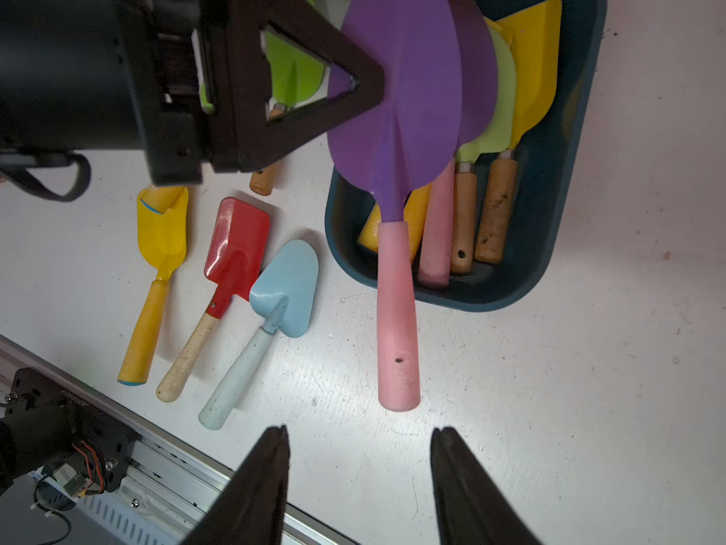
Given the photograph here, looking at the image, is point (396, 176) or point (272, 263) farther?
point (272, 263)

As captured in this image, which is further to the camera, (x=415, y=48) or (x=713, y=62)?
(x=713, y=62)

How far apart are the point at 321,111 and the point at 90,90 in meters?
0.081

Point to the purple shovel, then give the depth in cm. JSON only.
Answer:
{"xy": [392, 202], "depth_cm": 17.7}

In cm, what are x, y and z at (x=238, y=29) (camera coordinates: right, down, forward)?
(-4.4, -8.0, 10.7)

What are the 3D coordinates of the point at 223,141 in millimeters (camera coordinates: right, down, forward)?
(-52, -46, 114)

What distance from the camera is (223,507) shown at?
0.066 metres

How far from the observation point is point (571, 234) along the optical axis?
0.850ft

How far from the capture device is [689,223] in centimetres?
24.0

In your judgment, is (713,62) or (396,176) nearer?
(396,176)

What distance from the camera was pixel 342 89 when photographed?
0.162 m

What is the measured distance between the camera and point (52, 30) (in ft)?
0.292

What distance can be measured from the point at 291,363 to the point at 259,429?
7.6 centimetres

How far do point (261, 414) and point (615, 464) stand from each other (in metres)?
0.324

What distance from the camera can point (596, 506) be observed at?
0.250 metres

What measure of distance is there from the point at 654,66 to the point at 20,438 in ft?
2.271

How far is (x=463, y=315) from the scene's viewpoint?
0.279m

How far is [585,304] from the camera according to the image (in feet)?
0.839
